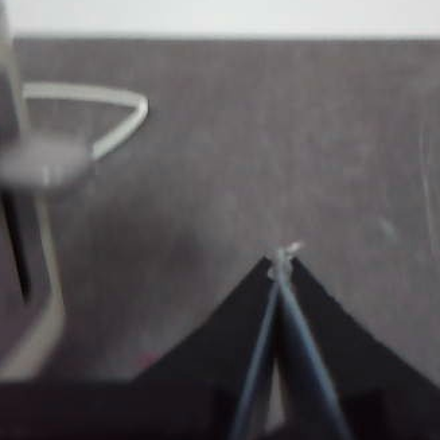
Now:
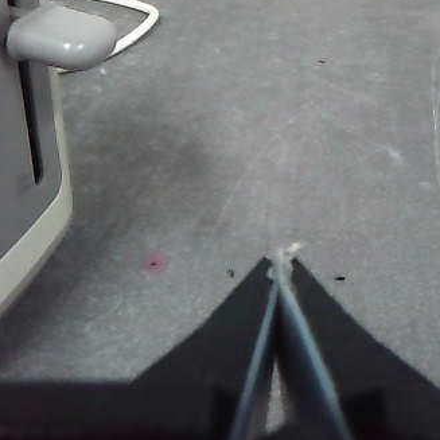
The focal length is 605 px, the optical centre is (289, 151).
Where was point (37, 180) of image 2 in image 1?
[25, 299]
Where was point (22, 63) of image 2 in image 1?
[4, 193]
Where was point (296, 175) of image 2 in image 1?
hidden
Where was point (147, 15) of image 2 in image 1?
[136, 110]
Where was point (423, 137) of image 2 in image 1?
[414, 208]
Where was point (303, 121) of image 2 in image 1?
[294, 202]
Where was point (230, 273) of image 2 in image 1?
hidden
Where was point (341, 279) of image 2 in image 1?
hidden
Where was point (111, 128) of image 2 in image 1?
[105, 228]
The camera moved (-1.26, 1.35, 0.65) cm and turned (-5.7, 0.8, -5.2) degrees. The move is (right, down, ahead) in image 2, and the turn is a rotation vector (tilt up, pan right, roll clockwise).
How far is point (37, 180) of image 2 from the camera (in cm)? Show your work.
Match in image 1: (25, 299)
Lens distortion: small
With the camera's turn undone = (25, 299) rotated by (5.7, -0.8, 5.2) degrees = (10, 213)
Disparity in y = 213 - 180 = 33 px
Pixels from centre = 213 - 151 = 62 px
Depth = (focal length * move down - pixels from centre * move ahead) / disparity = (605 * 1.35 - 62 * 0.65) / 33 = (816.75 - 40.3) / 33 = 776.45 / 33 = 23.5 cm
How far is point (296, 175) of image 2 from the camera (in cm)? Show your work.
Match in image 1: hidden, so can't triangulate
Depth ≈ 35.8 cm
